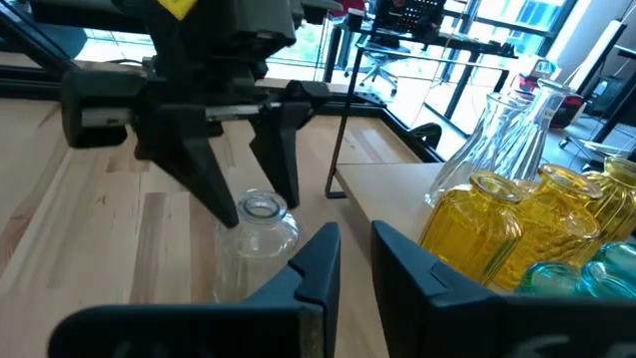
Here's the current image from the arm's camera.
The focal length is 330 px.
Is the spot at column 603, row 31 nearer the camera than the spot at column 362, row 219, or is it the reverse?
The spot at column 362, row 219.

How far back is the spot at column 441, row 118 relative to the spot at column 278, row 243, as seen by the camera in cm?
310.2 centimetres.

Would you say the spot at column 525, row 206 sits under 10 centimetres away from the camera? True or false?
False.

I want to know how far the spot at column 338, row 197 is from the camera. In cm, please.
41.1 centimetres.

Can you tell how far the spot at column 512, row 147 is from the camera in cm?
32.9 centimetres.

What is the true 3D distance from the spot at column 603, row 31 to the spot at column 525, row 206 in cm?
553.1 centimetres.

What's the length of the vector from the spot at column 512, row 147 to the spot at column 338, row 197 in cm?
20.0 centimetres.

